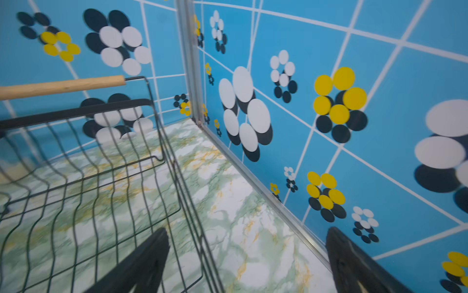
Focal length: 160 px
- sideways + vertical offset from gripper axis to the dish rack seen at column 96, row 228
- Shift 26.6 cm to the left and 17.1 cm down.
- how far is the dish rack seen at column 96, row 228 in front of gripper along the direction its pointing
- The dish rack seen at column 96, row 228: 13.5 cm.
